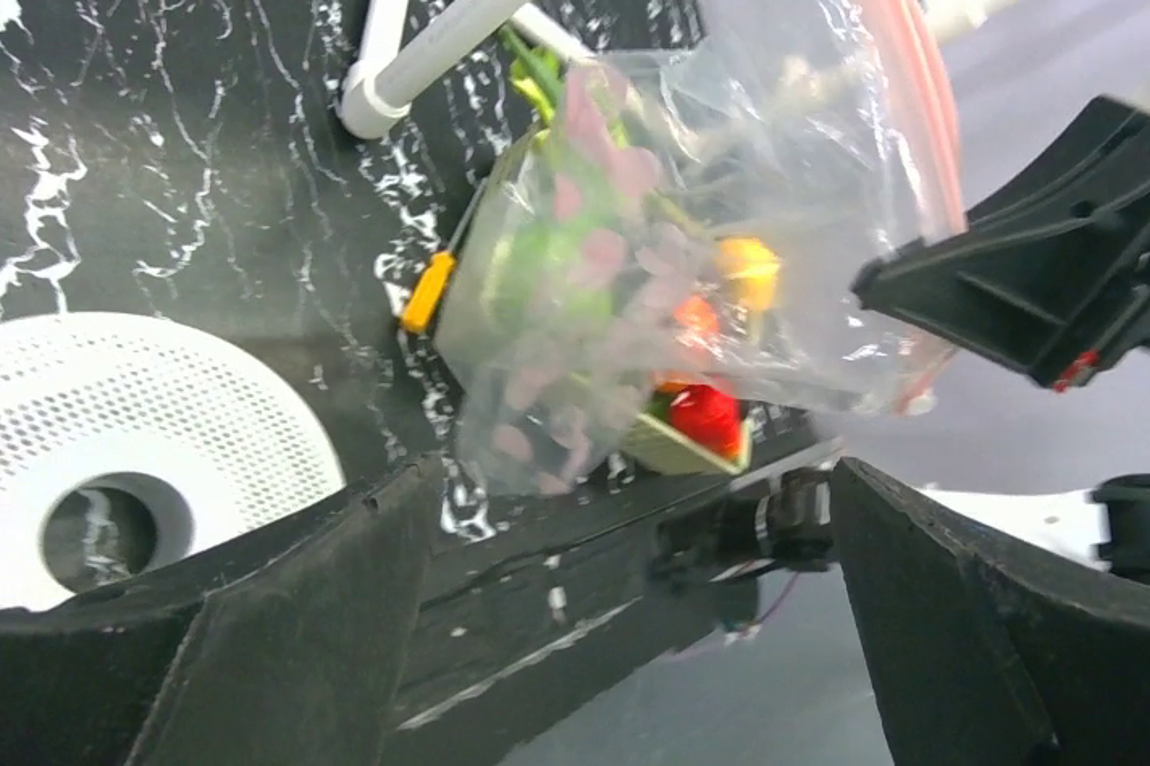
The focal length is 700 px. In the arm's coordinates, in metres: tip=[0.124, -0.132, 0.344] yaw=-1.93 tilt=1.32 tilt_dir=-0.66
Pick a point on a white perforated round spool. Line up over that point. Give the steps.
White perforated round spool: at (118, 411)
Spot straight below the gripper: (158, 547)
Offset right in the picture: about -0.043 m
Offset up in the picture: about 0.053 m
Picture right, in the arm's axes = (cos(yaw), sin(yaw)) = (cos(-1.93), sin(-1.93)) = (-0.352, -0.936)
Picture up, in the arm's axes = (-sin(yaw), cos(yaw)) = (0.936, -0.352)
Move = offset right * picture right + offset up * picture up = -0.043 * (-0.352, -0.936) + 0.053 * (0.936, -0.352) = (0.065, 0.022) m
Goal = tip + move = (0.124, -0.132) + (0.065, 0.022) = (0.189, -0.110) m
Length of the move = sqrt(0.065^2 + 0.022^2) = 0.069 m
Lined up before moving (within 0.02 m)? 0.069 >= 0.02, so no
